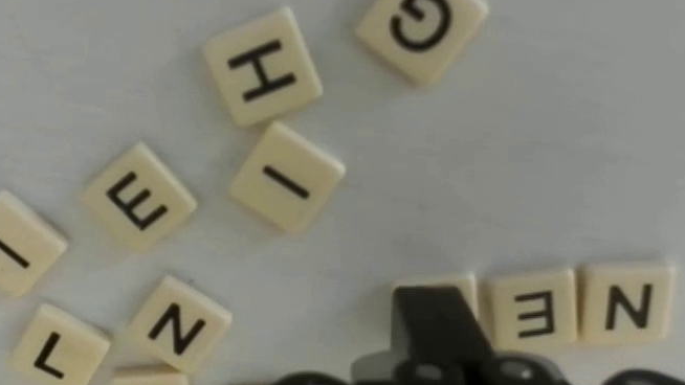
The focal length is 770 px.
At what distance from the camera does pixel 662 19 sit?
0.506 ft

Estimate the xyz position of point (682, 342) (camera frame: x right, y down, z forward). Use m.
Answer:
(0.078, 0.035, 0.182)

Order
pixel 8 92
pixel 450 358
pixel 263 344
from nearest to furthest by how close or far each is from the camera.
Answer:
pixel 450 358, pixel 8 92, pixel 263 344

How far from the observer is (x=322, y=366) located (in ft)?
0.595

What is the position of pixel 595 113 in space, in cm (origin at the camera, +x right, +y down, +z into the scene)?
(5.1, -1.6, 16.1)

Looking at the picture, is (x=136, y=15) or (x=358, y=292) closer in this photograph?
(x=136, y=15)

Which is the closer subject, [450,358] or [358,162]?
[450,358]

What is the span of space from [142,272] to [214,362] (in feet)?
0.093

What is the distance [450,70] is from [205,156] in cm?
5.3

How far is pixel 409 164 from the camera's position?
16.3 centimetres

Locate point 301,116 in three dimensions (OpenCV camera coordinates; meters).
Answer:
(-0.009, -0.015, 0.159)

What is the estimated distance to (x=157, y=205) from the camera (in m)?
0.161

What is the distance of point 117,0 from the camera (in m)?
0.149

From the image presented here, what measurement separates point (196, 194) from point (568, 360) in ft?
0.313

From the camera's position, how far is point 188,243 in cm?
16.8

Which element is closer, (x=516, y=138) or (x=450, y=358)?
(x=450, y=358)

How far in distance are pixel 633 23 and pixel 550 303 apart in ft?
0.201

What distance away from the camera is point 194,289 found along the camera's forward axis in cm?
17.3

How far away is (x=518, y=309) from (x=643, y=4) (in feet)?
0.222

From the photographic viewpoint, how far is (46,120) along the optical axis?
0.157 metres

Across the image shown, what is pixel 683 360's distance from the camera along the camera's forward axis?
18.4 centimetres

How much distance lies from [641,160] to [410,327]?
0.061 m

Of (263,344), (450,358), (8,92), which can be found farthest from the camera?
(263,344)
